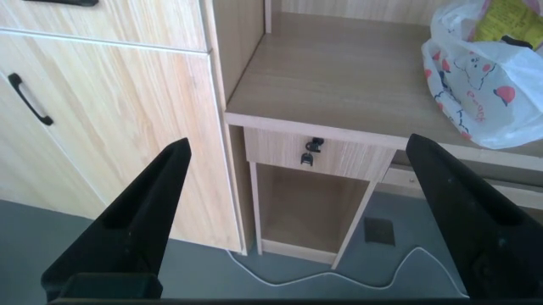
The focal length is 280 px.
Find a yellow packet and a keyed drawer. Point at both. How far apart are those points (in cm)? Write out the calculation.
Yellow packet: at (512, 19), depth ≈ 45.8 cm
Keyed drawer: at (345, 159), depth ≈ 53.7 cm
Gap across the image ≈ 34.8 cm
Depth gap = 53.7 - 45.8 = 7.9 cm
Total distance = sqrt(gap across the image^2 + depth gap^2) = sqrt(34.8^2 + 7.9^2) = 35.7 cm
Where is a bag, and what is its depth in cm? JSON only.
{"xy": [484, 73], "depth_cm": 40.6}
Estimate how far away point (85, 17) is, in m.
0.404
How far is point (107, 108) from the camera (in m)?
0.536
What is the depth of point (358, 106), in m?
0.507
